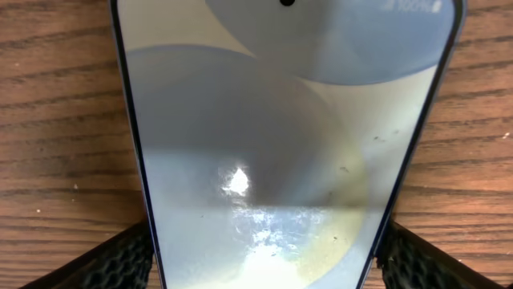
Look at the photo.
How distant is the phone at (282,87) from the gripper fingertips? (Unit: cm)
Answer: The phone at (282,87) sits 5.7 centimetres from the gripper's fingertips.
